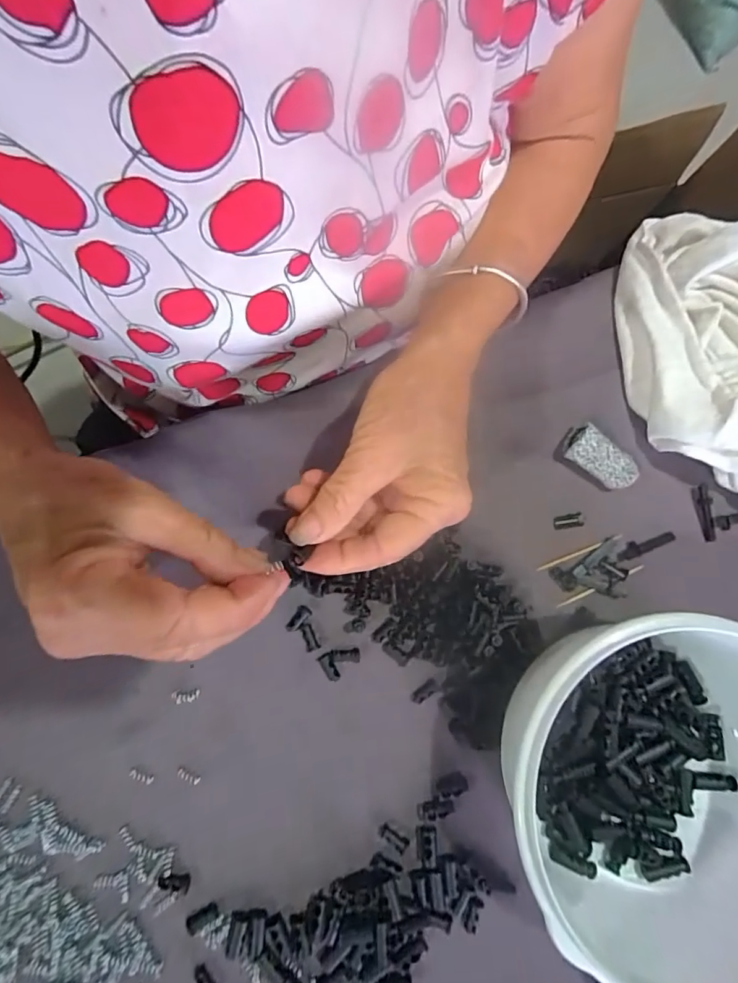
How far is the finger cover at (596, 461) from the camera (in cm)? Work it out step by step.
Endpoints: (569, 433), (632, 485)
True size ≈ 5.2 cm
Size in pixels = sqrt((632 - 569)^2 + (485 - 433)^2) = 82 px
Focal length ≈ 480 px
Depth = focal length * true size / size in pixels = 480 * 5.2 / 82 = 30.4 cm
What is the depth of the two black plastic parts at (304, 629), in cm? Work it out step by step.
Endpoints: (292, 615), (321, 647)
True size ≈ 2.6 cm
Size in pixels = sqrt((321 - 292)^2 + (647 - 615)^2) = 43 px
Depth = focal length * true size / size in pixels = 480 * 2.6 / 43 = 29.0 cm
